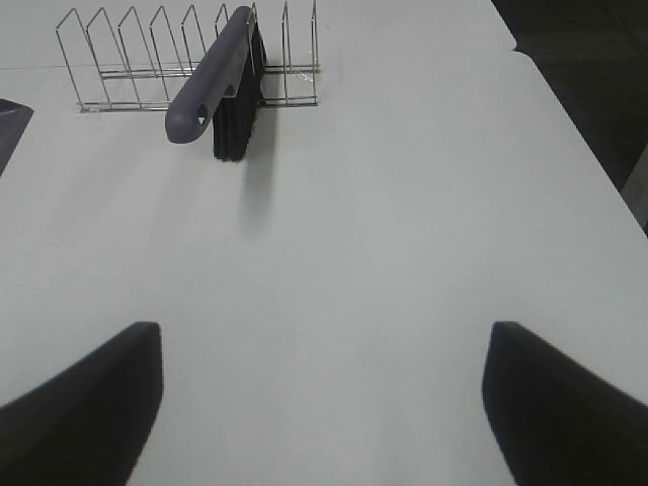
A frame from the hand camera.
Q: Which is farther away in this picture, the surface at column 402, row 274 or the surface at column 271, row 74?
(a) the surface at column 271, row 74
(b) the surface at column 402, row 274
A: a
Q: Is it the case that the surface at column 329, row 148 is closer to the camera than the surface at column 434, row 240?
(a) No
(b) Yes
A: a
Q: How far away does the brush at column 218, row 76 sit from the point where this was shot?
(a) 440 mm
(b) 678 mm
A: a
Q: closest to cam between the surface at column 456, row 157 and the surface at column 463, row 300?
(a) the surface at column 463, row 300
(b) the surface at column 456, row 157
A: a
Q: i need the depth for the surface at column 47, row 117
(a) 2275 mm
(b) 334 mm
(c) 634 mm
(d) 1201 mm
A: c
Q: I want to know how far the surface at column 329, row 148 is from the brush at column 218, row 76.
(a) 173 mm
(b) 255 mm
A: a
